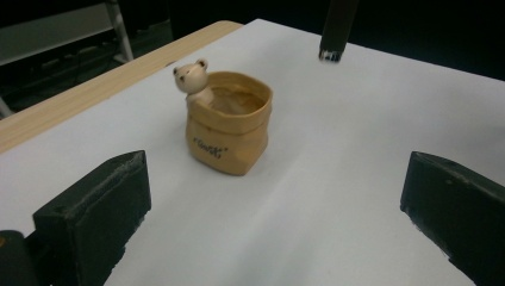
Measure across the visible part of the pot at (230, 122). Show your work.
True size: about 9.4 cm
Edges: (201, 161), (232, 72)
Size in the image = sqrt((232 - 201)^2 + (161 - 72)^2) = 94 px
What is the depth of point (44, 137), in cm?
28.7
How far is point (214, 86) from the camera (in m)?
0.26
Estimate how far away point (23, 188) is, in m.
0.24
